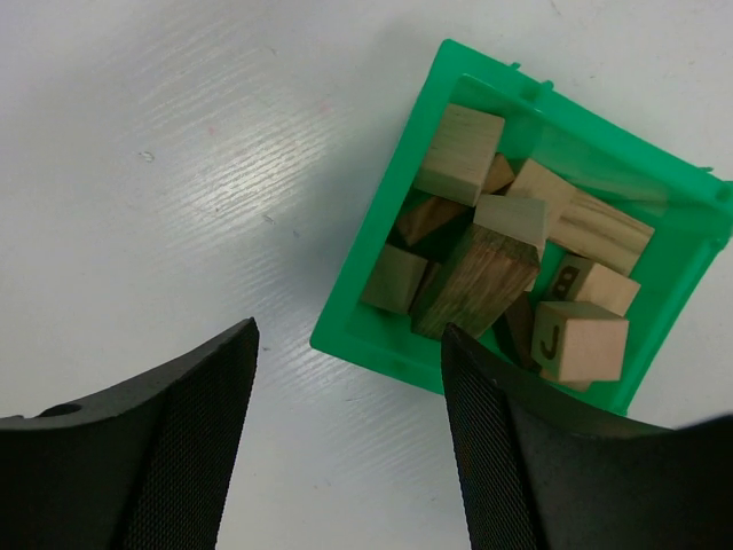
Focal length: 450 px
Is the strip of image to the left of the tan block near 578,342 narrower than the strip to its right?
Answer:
no
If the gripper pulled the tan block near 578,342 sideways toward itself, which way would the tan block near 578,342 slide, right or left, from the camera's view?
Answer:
left
